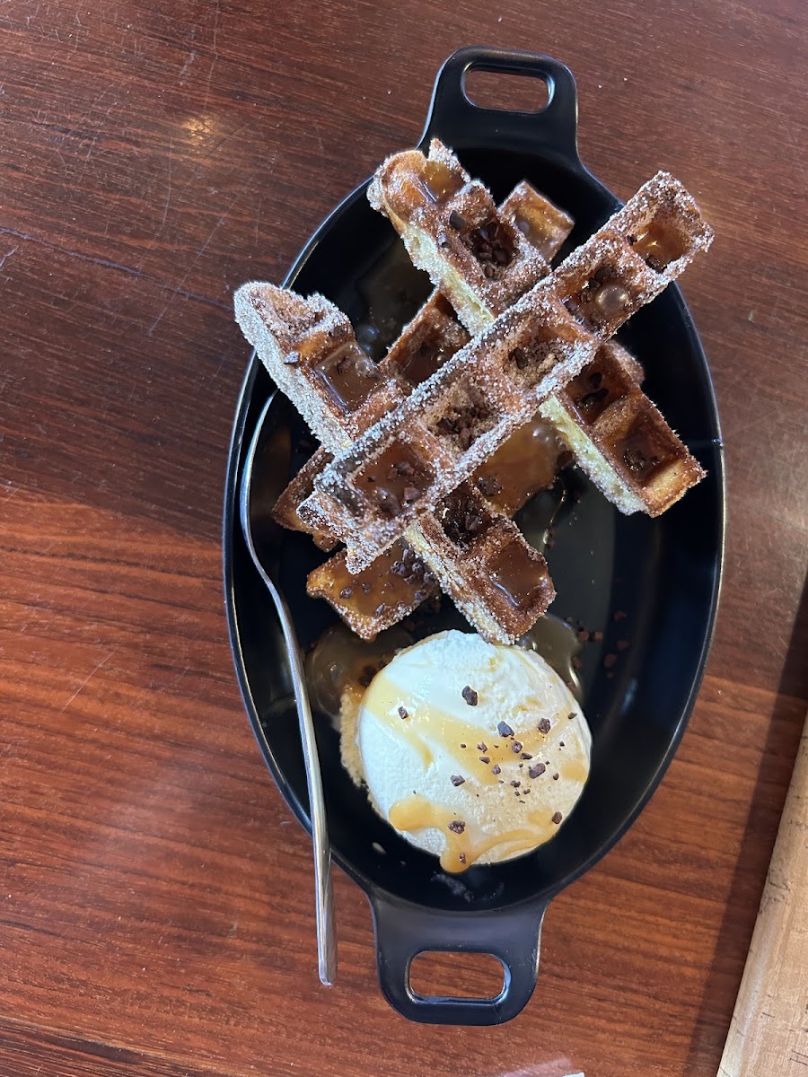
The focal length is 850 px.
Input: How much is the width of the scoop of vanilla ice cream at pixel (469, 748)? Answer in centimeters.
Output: 6.4 cm
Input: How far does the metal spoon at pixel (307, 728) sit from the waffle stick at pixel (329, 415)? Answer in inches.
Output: 3.4 in
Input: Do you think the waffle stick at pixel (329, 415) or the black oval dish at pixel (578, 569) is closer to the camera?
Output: the waffle stick
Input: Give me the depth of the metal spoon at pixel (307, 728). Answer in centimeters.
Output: 23.8 cm
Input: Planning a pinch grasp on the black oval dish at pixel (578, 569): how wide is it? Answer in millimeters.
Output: 143 mm
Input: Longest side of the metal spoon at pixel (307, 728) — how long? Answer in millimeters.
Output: 161 mm
